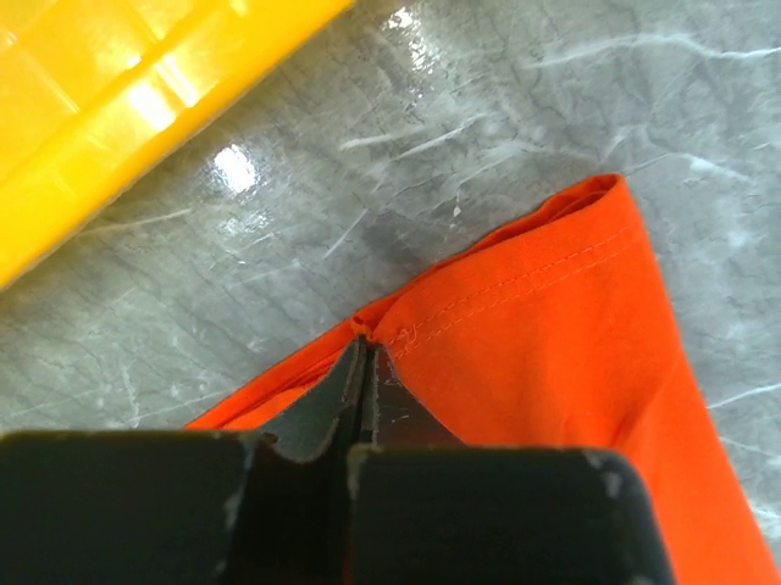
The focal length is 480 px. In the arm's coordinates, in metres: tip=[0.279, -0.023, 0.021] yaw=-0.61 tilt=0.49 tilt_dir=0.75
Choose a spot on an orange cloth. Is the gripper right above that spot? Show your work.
Orange cloth: at (535, 338)
Spot straight below the gripper: (367, 335)
Error right in the image ≈ 0.056 m
Error up in the image ≈ -0.001 m
Image right, in the arm's axes = (cos(yaw), sin(yaw)) = (cos(-0.61), sin(-0.61)) = (0.820, -0.573)
Image up, in the arm's axes = (-sin(yaw), cos(yaw)) = (0.573, 0.820)
Move = error right * image right + error up * image up = 0.056 * (0.820, -0.573) + (-0.001) * (0.573, 0.820) = (0.045, -0.033) m
Target = tip + move = (0.279, -0.023) + (0.045, -0.033) = (0.324, -0.056) m
Distance to move = sqrt(0.045^2 + (-0.033)^2) = 0.056 m
Lined up (within 0.02 m)? 0.056 >= 0.02, so no
